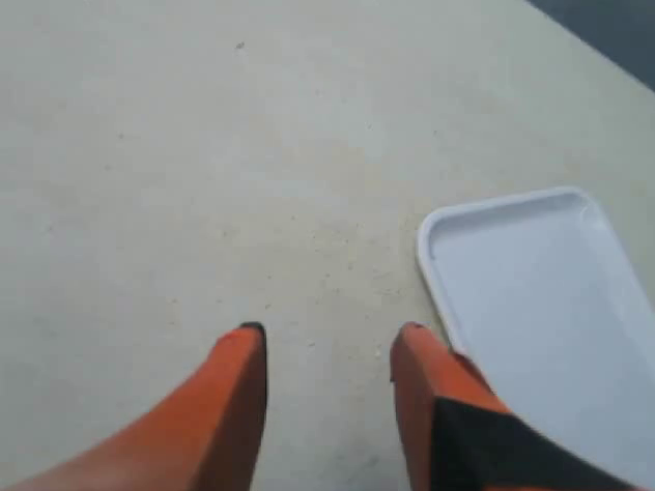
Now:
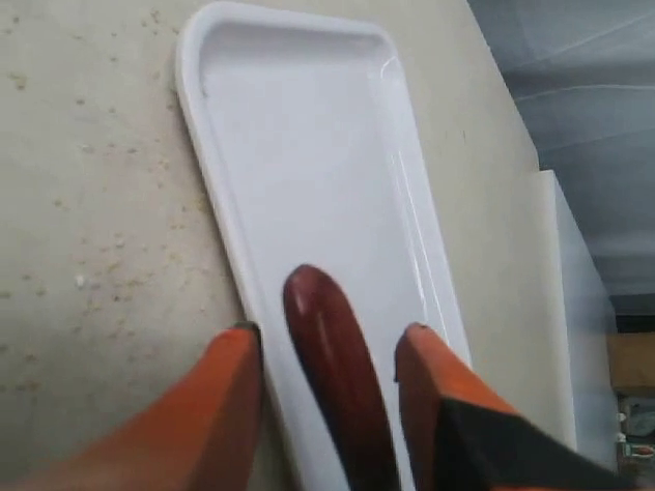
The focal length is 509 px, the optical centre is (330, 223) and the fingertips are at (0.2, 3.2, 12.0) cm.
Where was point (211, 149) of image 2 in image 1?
[435, 287]
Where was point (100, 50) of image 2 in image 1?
[380, 244]
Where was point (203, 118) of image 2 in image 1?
[432, 271]
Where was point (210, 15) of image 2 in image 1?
[433, 217]
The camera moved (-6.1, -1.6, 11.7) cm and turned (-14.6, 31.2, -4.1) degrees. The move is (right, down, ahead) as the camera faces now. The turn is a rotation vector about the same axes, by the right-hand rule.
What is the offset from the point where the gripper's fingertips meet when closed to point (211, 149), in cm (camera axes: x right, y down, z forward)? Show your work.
Same point in image 1: (435, 287)
Lens distortion: small
With the camera's turn undone = (435, 287) rotated by (14.6, -31.2, 4.1) degrees = (148, 150)
Disparity in x = 148 − 211 = -63 px
Pixels from centre = 148 − 330 = -182 px
Depth = (focal length × move right − pixels from centre × move ahead) / disparity = (509 × (-6.1) − (-182) × 11.7) / (-63) = (-3104.9 − (-2129.4)) / (-63) = -975.5 / (-63) = 15.5 cm
Right of the camera = (x − centre x) × depth / focal length = (211 − 330) × 15.5 / 509 = -3.6 cm
Down from the camera = (y − centre y) × depth / focal length = (149 − 223) × 15.5 / 509 = -2.3 cm
From the fingertips = (right, down, depth) − fingertips = (-3.6, -2.3, 15.5) − (0.2, 3.2, 12.0) = (-3.8, -5.5, 3.5) cm
Would the fingertips close on that exact spot? no
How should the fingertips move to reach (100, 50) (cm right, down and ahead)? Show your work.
Same point in image 1: (380, 244)
Lens distortion: small
With the camera's turn undone = (380, 244) rotated by (14.6, -31.2, 4.1) degrees = (86, 97)
Disparity in y = 97 − 50 = 47 px
Pixels from centre = 97 − 223 = -126 px
Depth = (focal length × move down − pixels from centre × move ahead) / disparity = (509 × (-1.6) − (-126) × 11.7) / 47 = (-814.4 − (-1474.2)) / 47 = 659.8 / 47 = 14.0 cm
Right of the camera = (x − centre x) × depth / focal length = (100 − 330) × 14.0 / 509 = -6.3 cm
Down from the camera = (y − centre y) × depth / focal length = (50 − 223) × 14.0 / 509 = -4.8 cm
From the fingertips = (right, down, depth) − fingertips = (-6.3, -4.8, 14.0) − (0.2, 3.2, 12.0) = (-6.5, -8.0, 2.0) cm
Would the fingertips close on that exact spot? no
